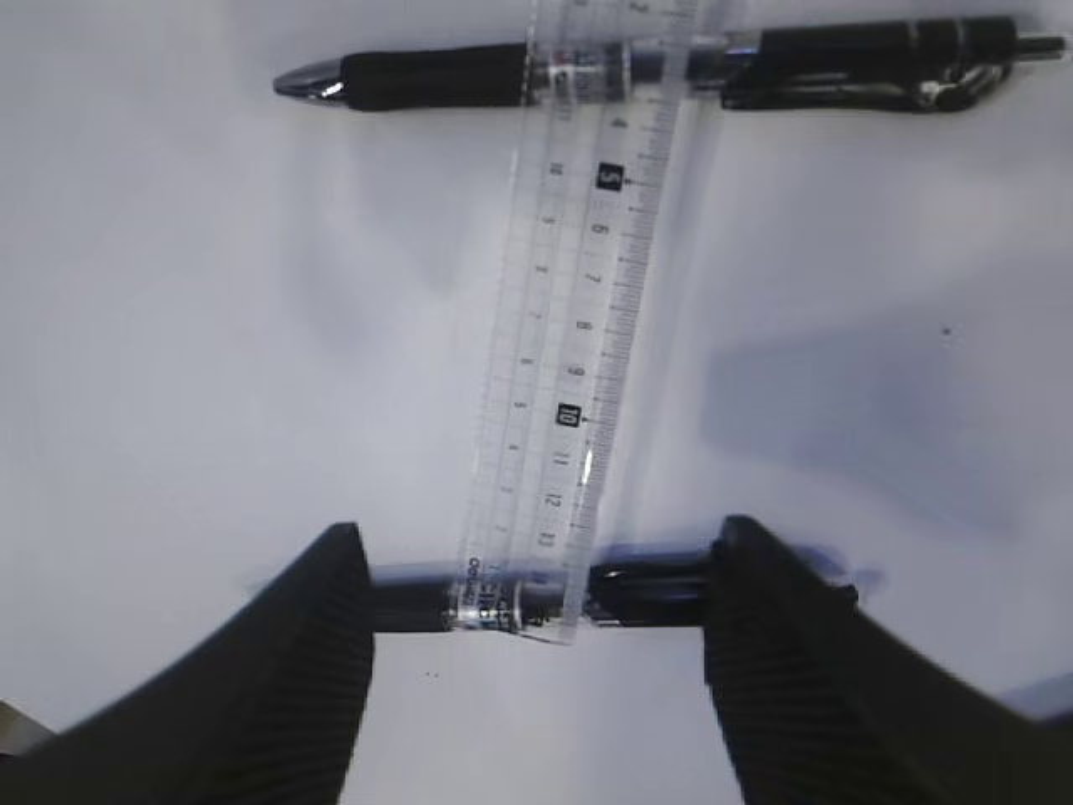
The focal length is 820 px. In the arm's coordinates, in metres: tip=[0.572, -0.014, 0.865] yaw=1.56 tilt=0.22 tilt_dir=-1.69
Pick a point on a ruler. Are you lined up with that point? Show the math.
Ruler: pixel (574, 336)
Going straight down, the gripper lands at: (589, 376)
Gap right in the image ≈ -0.004 m
Gap up in the image ≈ 0.009 m
Image right, in the arm's axes = (cos(yaw), sin(yaw)) = (cos(1.56), sin(1.56)) = (0.011, 1.000)
Image up, in the arm's axes = (-sin(yaw), cos(yaw)) = (-1.000, 0.011)
Move = gap right × image right + gap up × image up = -0.004 × (0.011, 1.000) + 0.009 × (-1.000, 0.011) = (-0.009, -0.004) m
New position = tip + move = (0.572, -0.014) + (-0.009, -0.004) = (0.563, -0.018) m
Distance to move = √((-0.009)² + (-0.004)²) = 0.010 m
Lined up (within 0.02 m)? 0.010 < 0.02, so yes
